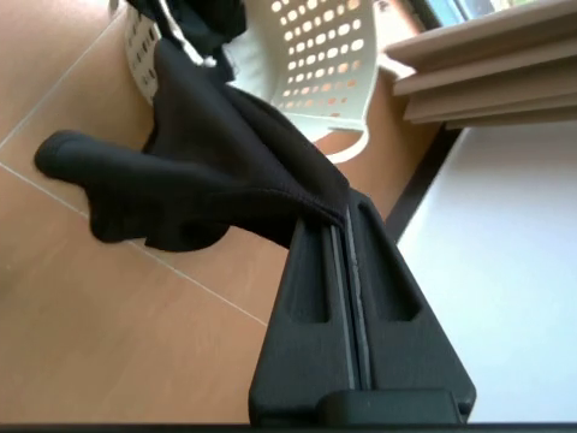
* **foreground pick, the point at 195,315 vs the point at 142,58:** the point at 142,58
* **est. distance the point at 497,101 to the point at 511,93:** 3.0 cm
* **the point at 390,170 distance from lens:** 98.7 cm
* **range the point at 511,190 to the point at 142,58:** 74.2 cm
